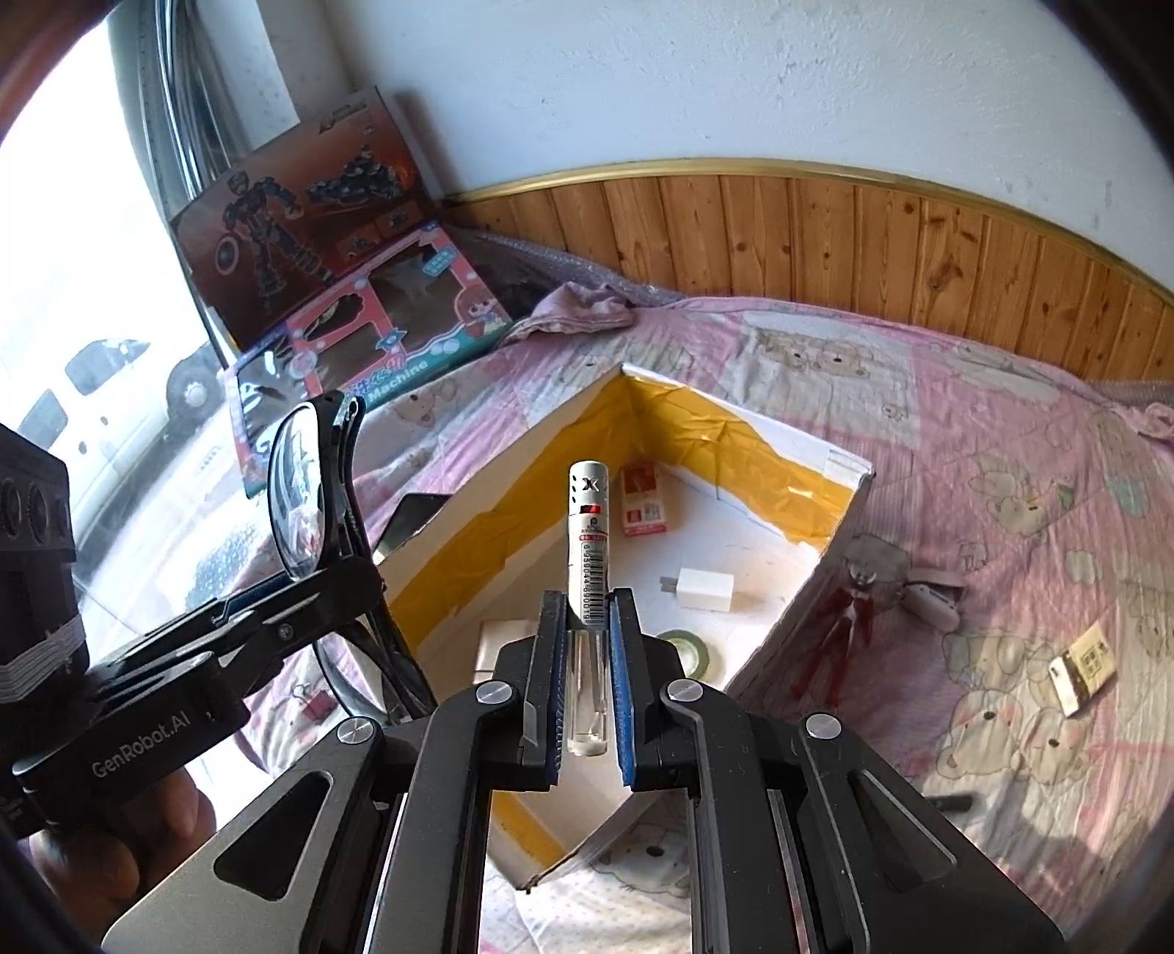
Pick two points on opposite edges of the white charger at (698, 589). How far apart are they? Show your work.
Real size ≈ 4.4 cm
Edge pixels: (675, 587), (734, 594)
Size in pixels = √((734 - 675)² + (594 - 587)²) = 59 px
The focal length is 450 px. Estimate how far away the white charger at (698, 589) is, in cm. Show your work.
Distance from the camera = focal length × real size / size in pixels = 450 × 4.4 / 59 = 33.6 cm
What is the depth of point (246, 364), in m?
0.62
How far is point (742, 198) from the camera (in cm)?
49.4
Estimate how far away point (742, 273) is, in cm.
58.2
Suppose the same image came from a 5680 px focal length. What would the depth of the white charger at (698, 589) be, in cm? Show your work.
Distance from the camera = focal length × real size / size in pixels = 5680 × 4.4 / 59 = 423.6 cm
